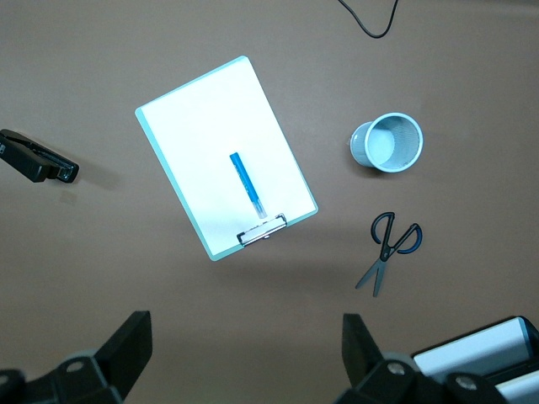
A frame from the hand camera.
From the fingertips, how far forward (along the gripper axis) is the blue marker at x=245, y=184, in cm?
~43 centimeters
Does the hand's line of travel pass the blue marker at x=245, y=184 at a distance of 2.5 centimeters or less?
no
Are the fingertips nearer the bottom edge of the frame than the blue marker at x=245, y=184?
yes
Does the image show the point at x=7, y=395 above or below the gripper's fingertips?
below
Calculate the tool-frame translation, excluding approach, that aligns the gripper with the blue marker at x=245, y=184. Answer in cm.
left 3 centimeters; up 4 centimeters
